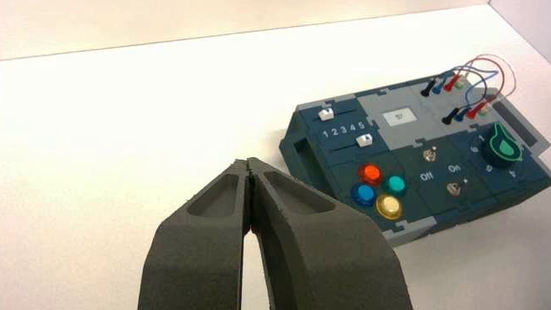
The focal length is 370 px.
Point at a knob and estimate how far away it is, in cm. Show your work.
Location: (502, 149)
Opposite edges: (487, 133), (512, 164)
Span in the image = √((512 - 487)² + (164 - 133)²) = 40 px
Real span ≈ 5.3 cm
Distance = focal length · real span / span in the image = 370 · 5.3 / 40 = 49.0 cm
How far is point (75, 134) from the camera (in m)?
0.60
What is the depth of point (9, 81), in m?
0.66
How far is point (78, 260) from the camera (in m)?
0.48
